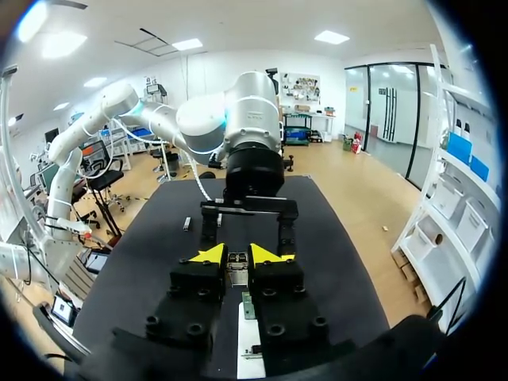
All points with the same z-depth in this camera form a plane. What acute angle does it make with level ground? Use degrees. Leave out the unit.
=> 59
